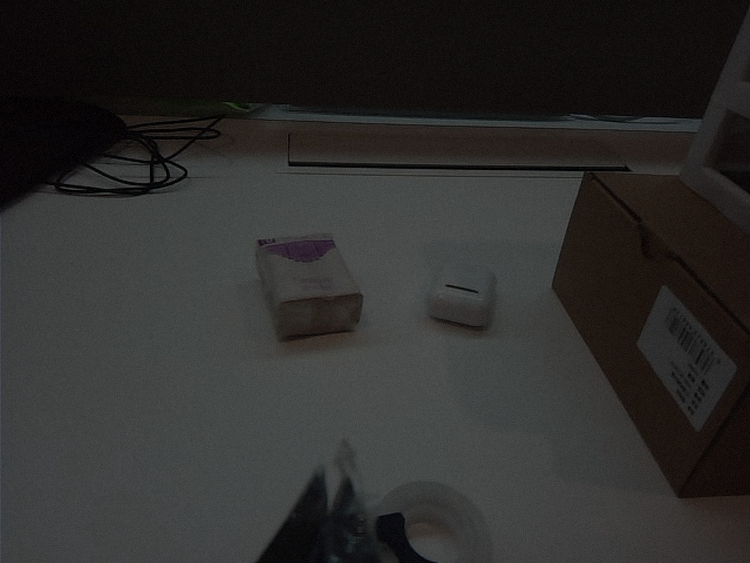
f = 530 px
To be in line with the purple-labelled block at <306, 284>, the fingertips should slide 4.0 centimeters left.
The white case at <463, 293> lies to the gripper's right.
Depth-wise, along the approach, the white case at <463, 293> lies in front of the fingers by 22.4 centimeters.
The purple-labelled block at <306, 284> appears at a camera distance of 31.7 centimeters.
